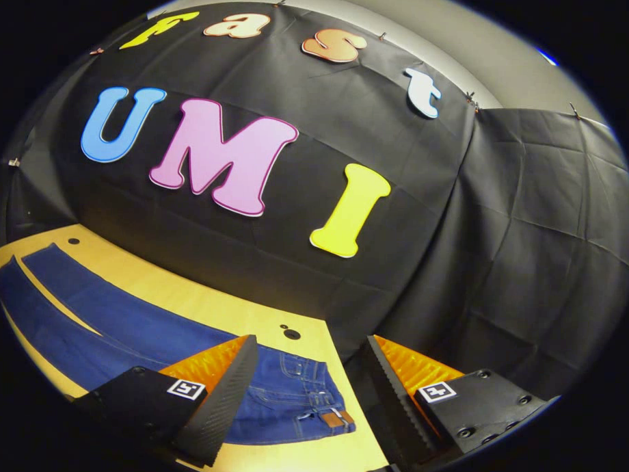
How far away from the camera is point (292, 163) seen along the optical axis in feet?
1.723

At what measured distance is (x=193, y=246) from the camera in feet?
1.761

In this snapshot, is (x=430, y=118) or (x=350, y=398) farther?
(x=430, y=118)

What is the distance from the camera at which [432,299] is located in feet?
2.301

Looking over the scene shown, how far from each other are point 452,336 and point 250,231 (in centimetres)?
80.8

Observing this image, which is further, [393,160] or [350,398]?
[393,160]

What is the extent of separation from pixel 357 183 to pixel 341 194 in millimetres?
57

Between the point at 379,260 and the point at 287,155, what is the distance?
46.3 centimetres

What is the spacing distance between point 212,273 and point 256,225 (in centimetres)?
21.0

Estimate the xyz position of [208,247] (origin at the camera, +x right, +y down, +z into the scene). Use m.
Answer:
(-0.288, 0.034, 0.547)

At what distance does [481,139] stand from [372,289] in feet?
2.762

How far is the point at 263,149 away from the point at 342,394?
2.318ft

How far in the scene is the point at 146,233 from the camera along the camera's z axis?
497mm

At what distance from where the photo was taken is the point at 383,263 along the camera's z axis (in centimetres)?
70.0

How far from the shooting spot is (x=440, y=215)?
2.316 feet

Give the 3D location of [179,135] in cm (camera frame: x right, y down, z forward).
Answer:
(-34.7, -29.9, 43.0)

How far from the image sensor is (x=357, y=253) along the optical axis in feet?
2.162

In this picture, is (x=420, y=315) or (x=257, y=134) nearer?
(x=257, y=134)

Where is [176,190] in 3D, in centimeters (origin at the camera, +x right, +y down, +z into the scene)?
(-35.9, -13.7, 47.6)

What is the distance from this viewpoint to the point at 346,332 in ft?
2.549

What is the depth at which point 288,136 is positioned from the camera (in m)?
0.498
